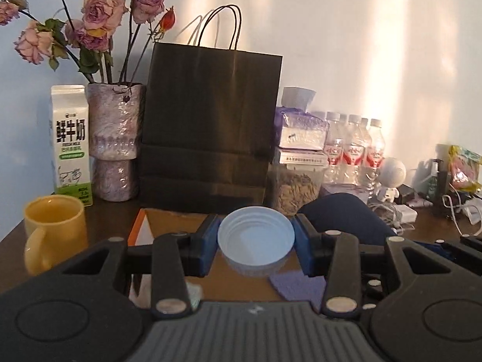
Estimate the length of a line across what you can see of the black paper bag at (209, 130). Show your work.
Actual span ≈ 26.1 cm
Edge pixels: (141, 124), (274, 137)
Span in the image = sqrt((274 - 141)^2 + (137 - 124)^2) = 134 px
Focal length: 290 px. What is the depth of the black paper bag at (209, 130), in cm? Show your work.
Distance from the camera = focal length * actual span / span in the image = 290 * 26.1 / 134 = 56.5 cm
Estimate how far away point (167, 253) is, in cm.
8.6
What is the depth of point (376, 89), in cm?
71.1
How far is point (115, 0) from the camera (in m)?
0.394
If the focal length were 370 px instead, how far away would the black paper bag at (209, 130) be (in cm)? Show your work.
Distance from the camera = focal length * actual span / span in the image = 370 * 26.1 / 134 = 72.1 cm
